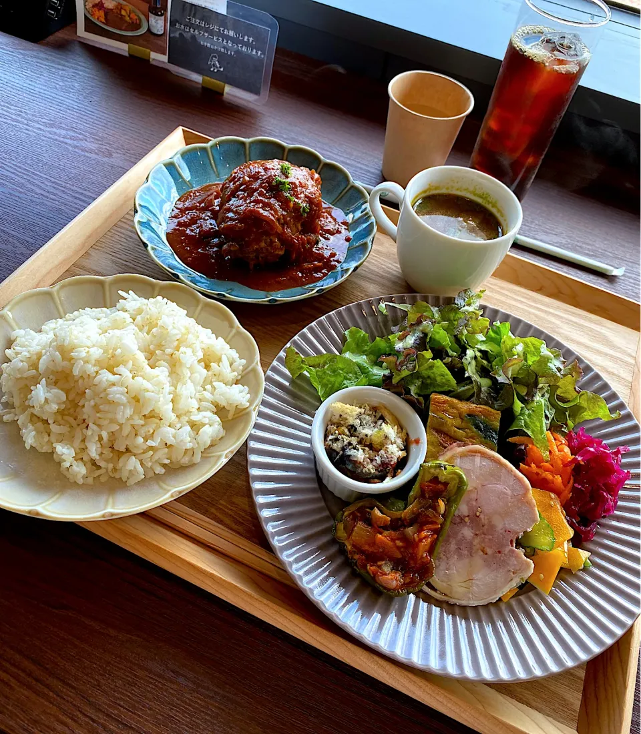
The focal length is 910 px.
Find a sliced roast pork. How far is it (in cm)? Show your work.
Location: (484, 530)
Edge pixels: (472, 604), (495, 453)
Size in pixels = √((495 - 472)² + (604 - 453)²) = 153 px
Real size ≈ 8.6 cm
Distance from the camera = focal length · real size / size in pixels = 910 · 8.6 / 153 = 51.2 cm
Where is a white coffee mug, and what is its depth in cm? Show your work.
Location: (440, 248)
Edge pixels: (385, 232), (519, 226)
Size in pixels = √((519 - 385)² + (232 - 226)²) = 134 px
Real size ≈ 9.1 cm
Distance from the camera = focal length · real size / size in pixels = 910 · 9.1 / 134 = 61.8 cm
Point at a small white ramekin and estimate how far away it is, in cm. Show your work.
Location: (404, 420)
Edge pixels: (320, 477), (412, 410)
Size in pixels = √((412 - 320)² + (477 - 410)²) = 114 px
Real size ≈ 6.7 cm
Distance from the camera = focal length · real size / size in pixels = 910 · 6.7 / 114 = 53.5 cm
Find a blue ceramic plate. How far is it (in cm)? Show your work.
Location: (218, 170)
Edge pixels: (135, 199), (374, 223)
Size in pixels = √((374 - 135)² + (223 - 199)²) = 240 px
Real size ≈ 17.5 cm
Distance from the camera = focal length · real size / size in pixels = 910 · 17.5 / 240 = 66.4 cm
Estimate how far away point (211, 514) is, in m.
0.524
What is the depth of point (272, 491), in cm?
51.8
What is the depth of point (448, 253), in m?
0.595
